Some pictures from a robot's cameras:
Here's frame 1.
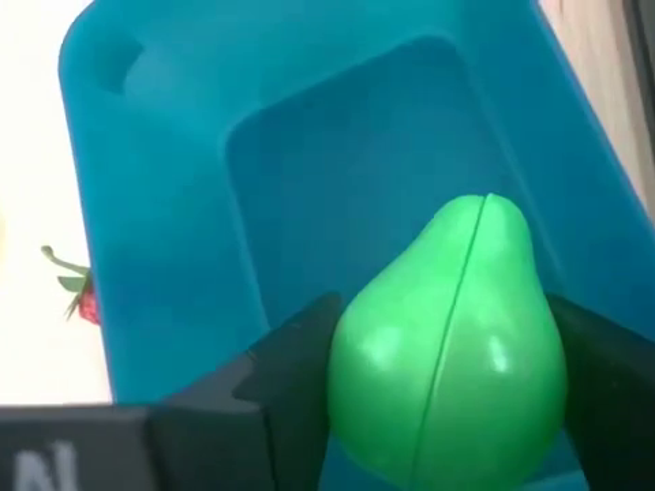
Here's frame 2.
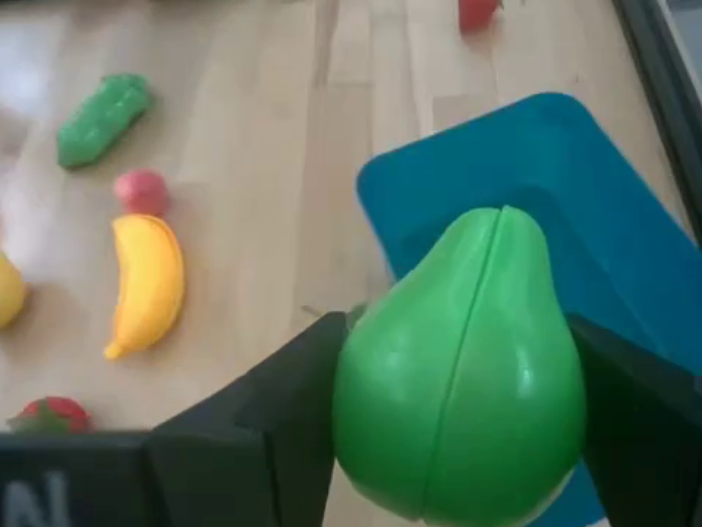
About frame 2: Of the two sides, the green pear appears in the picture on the right.
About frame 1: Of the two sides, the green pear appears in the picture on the right.
